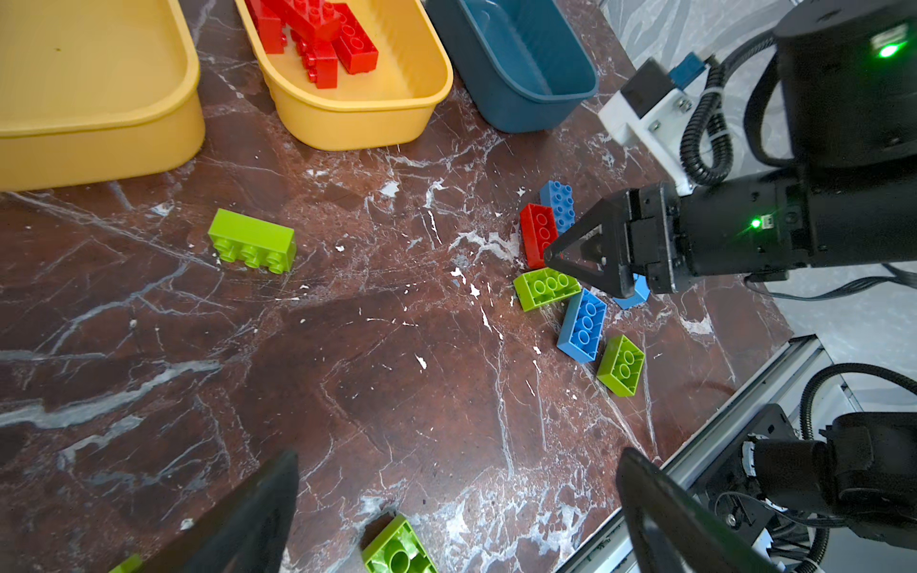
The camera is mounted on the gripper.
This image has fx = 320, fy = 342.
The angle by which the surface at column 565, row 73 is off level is 85 degrees.
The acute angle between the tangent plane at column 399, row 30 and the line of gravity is 8 degrees.
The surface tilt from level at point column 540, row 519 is 0 degrees.
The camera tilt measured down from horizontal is 59 degrees.
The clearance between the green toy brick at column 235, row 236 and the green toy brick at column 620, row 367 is 11.4 inches.
